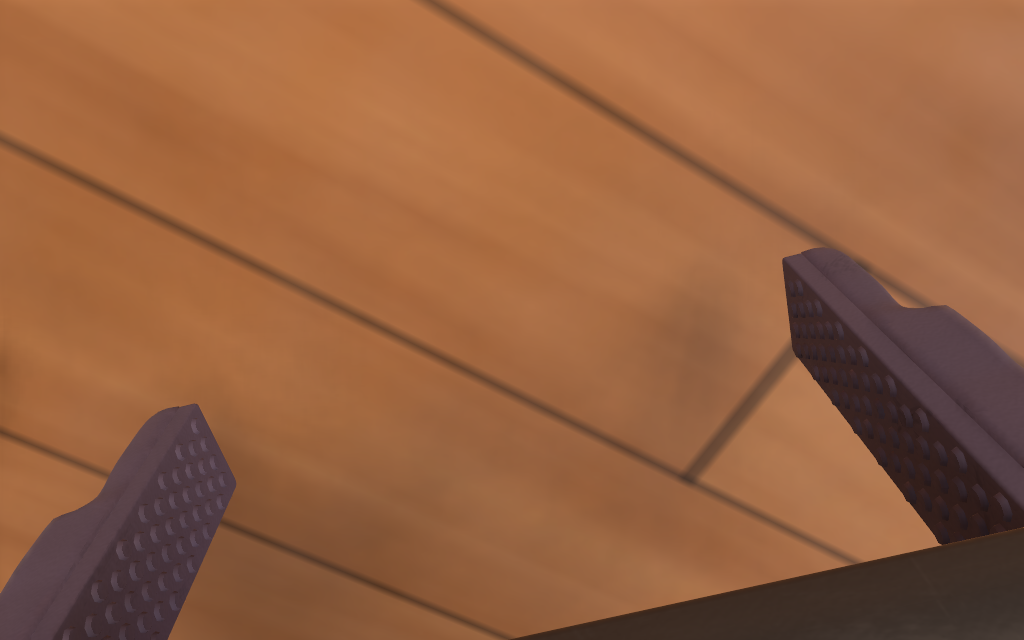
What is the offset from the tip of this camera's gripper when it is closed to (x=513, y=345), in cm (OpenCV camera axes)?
(0.4, -0.5, 3.9)

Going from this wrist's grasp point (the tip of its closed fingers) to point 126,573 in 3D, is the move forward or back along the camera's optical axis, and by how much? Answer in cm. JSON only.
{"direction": "back", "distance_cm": 3.4}

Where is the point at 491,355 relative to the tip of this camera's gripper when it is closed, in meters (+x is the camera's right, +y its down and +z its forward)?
(-0.002, -0.002, 0.040)

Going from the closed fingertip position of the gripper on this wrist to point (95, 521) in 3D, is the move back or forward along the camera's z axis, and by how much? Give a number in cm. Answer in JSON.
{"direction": "back", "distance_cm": 3.2}

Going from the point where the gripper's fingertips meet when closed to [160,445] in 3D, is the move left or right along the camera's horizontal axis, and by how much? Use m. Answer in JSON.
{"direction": "left", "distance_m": 0.058}

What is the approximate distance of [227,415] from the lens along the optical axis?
0.646 ft

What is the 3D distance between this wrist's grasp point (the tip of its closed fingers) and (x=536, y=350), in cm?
4.1

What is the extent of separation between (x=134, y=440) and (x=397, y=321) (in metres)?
0.064

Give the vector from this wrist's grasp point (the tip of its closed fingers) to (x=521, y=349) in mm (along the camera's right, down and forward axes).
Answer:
(6, -4, 40)

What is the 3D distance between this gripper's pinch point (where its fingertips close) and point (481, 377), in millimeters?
43

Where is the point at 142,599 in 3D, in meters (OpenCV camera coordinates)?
(-0.055, 0.042, 0.120)

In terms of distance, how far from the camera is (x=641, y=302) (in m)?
0.188

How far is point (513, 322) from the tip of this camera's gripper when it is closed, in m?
0.038

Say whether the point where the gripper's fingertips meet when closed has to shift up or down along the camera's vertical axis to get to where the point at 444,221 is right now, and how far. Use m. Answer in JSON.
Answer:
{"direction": "up", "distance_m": 0.032}

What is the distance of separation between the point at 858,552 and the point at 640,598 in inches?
2.42

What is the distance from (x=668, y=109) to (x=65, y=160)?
127mm

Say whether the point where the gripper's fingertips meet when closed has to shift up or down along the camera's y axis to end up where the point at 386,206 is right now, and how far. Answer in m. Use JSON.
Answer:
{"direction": "up", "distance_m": 0.035}

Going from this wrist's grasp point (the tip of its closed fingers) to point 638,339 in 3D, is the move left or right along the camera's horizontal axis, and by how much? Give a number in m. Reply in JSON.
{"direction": "right", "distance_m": 0.033}

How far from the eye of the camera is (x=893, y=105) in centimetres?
17.0

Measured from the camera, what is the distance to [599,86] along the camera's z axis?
16.7 centimetres
